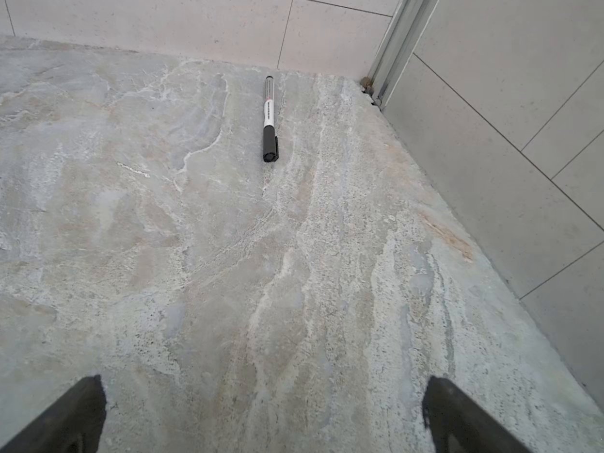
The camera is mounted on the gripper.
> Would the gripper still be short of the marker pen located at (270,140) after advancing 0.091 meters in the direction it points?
yes
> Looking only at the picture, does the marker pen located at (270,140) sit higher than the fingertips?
yes
